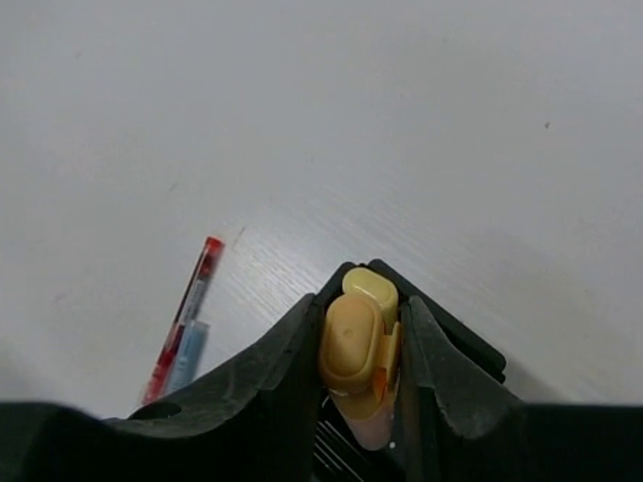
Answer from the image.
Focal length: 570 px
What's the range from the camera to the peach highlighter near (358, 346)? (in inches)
about 5.2 inches
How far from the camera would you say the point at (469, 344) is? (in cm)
about 21.3 centimeters
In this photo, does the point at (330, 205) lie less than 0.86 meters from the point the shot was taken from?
yes
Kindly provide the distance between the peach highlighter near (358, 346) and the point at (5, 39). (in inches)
about 19.2 inches
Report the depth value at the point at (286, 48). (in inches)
about 16.1 inches
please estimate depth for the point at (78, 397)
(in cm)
about 37.7 centimeters
